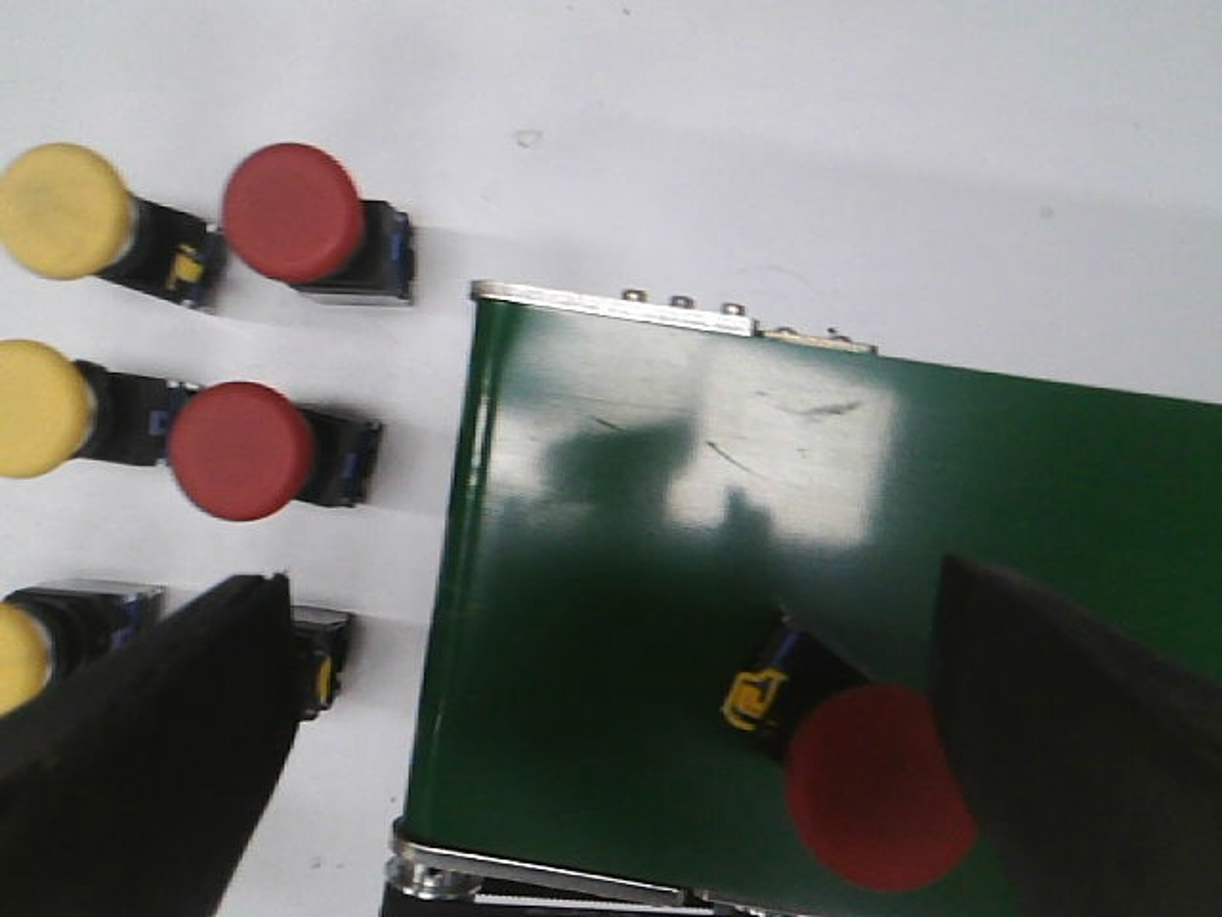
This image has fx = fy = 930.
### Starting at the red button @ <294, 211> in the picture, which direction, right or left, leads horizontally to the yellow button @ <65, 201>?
left

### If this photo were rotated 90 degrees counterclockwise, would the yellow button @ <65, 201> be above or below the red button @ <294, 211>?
below

